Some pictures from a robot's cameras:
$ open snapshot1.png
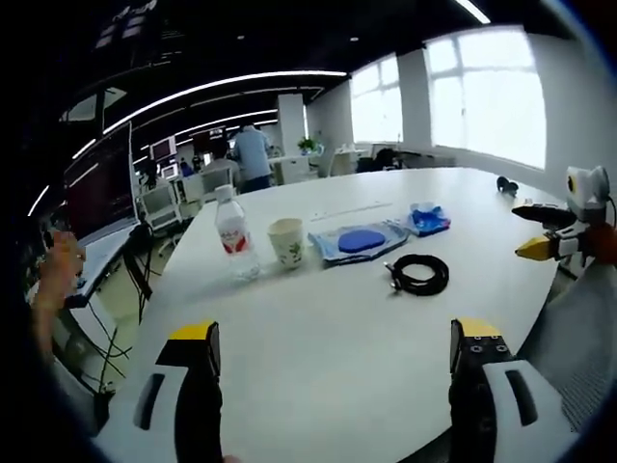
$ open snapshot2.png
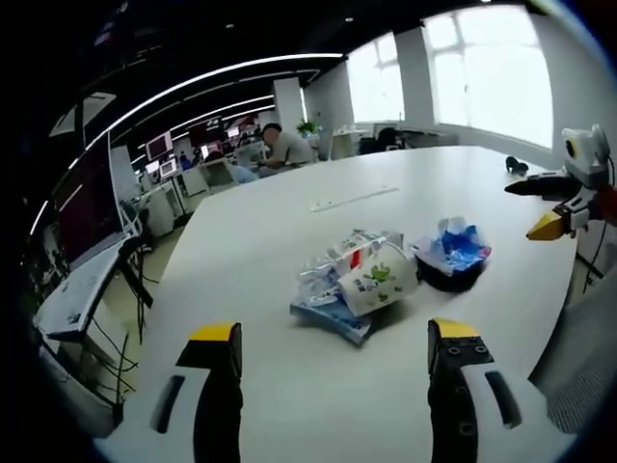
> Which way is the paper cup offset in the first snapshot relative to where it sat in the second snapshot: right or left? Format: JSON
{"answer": "left"}
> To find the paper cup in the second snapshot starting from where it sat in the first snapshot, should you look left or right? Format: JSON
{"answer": "right"}
